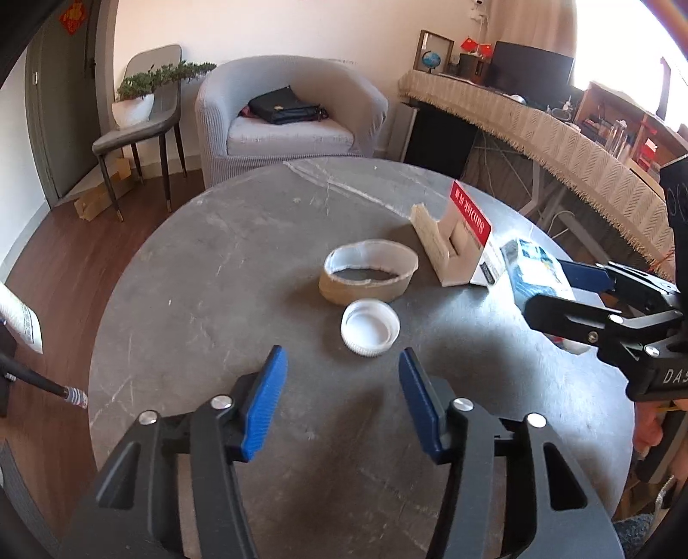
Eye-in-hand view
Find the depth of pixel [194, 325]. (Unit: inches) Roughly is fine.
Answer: 5 inches
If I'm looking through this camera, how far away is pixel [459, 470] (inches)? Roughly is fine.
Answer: 2 inches
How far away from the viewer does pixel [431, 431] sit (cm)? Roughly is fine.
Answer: 6 centimeters
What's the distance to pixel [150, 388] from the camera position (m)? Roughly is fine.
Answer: 0.10 meters
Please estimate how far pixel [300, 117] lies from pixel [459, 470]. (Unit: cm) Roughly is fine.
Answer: 117 centimeters
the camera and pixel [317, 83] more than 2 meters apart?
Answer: Nope
